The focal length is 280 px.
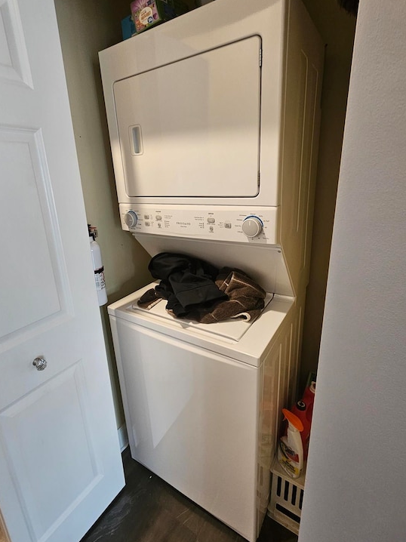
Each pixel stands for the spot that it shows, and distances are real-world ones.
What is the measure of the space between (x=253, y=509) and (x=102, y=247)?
1.49m

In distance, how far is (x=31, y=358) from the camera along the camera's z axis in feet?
3.59

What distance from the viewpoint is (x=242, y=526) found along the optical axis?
147 centimetres

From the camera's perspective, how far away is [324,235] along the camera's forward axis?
1.79 meters

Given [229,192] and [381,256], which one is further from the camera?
[229,192]

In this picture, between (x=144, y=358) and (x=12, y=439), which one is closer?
(x=12, y=439)

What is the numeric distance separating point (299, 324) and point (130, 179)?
4.16ft

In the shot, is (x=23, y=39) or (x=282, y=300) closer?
(x=23, y=39)

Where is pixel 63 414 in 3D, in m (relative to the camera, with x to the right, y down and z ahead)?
(-0.63, 0.63, 1.27)

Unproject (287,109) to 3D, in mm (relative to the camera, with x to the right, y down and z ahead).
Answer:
(314, -608, 1040)

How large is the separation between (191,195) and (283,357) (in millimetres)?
915

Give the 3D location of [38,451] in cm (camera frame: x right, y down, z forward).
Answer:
(-69, 75, 119)

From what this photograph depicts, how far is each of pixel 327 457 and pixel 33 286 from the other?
3.58 ft

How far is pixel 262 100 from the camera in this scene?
100 centimetres

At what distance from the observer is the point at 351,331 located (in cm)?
61

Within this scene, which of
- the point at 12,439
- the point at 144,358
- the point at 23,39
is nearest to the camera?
the point at 23,39

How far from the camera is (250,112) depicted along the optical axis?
1.03 m

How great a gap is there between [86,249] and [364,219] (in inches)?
42.7

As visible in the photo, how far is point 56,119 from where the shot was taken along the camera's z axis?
104 centimetres

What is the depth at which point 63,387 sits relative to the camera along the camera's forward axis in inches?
49.3

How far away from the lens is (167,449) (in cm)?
161

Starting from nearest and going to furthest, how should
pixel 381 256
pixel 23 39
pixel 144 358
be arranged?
pixel 381 256, pixel 23 39, pixel 144 358

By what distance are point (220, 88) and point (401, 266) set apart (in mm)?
922
